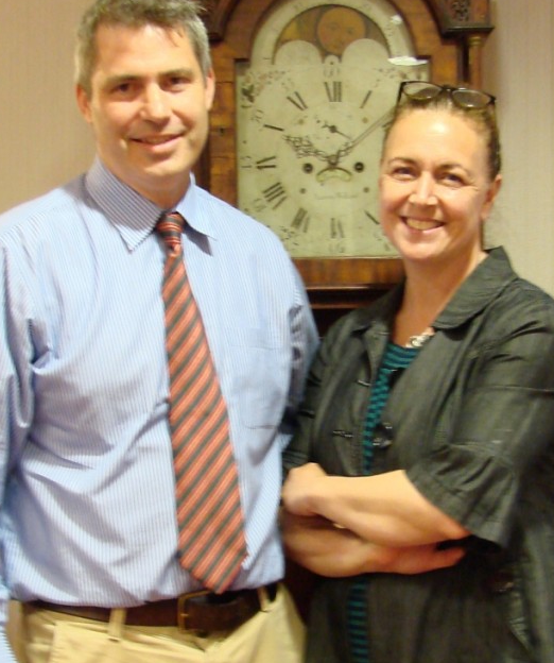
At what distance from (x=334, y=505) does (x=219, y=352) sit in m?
0.28

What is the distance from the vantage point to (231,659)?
1439 mm

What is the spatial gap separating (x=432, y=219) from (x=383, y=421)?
0.30 metres

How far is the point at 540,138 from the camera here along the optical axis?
2028 millimetres

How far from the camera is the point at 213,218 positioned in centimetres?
162

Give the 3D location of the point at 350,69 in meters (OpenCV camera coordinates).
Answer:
(0.13, -0.47, 1.86)

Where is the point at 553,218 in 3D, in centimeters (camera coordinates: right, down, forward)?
(55, -22, 203)

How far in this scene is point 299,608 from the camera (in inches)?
69.2

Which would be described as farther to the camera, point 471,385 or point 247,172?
point 247,172

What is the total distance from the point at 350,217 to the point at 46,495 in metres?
0.77

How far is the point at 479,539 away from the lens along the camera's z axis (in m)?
1.42

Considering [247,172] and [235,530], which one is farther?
[247,172]

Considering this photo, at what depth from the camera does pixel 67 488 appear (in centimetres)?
139

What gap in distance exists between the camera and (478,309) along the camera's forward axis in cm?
148

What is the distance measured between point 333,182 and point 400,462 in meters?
0.62

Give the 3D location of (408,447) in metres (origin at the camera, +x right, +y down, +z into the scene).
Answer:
(0.19, 0.16, 1.46)

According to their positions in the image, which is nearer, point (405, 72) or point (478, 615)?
point (478, 615)

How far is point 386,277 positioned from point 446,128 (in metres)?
0.39

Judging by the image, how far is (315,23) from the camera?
1.85 metres

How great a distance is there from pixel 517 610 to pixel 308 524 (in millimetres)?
323

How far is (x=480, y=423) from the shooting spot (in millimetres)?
1382
